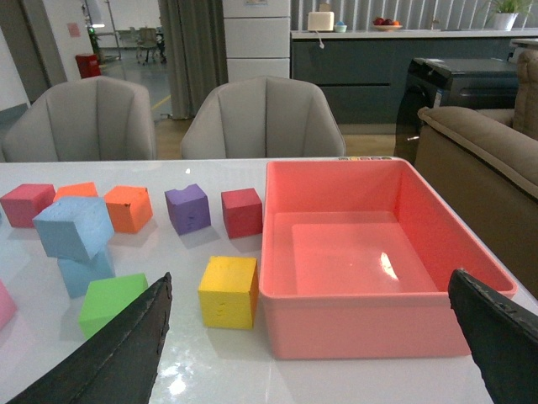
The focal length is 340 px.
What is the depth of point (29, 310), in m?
0.435
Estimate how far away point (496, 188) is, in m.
1.140
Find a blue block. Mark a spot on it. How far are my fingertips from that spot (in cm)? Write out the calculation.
Where the fingertips would meet: pixel (296, 281), depth ≈ 10.0 cm
Blue block: pixel (76, 229), depth ≈ 38.9 cm
Ahead = object depth - fingertip depth = 38.9 - 10.0 = 28.9 cm
Right of the fingertips ≈ -23.5 cm
Down from the fingertips ≈ 0.5 cm
Distance = √(ahead² + right² + down²) = √(28.9² + (-23.5)² + 0.5²) = 37.3 cm
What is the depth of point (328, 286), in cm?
46.3
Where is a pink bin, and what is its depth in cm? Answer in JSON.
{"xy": [363, 248], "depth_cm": 53.1}
